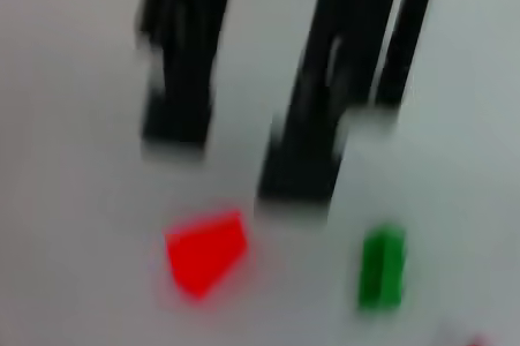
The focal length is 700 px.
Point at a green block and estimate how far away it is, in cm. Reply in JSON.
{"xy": [382, 270], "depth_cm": 26.5}
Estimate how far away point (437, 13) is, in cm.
32.5
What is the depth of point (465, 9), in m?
0.325
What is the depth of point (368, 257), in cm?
27.4
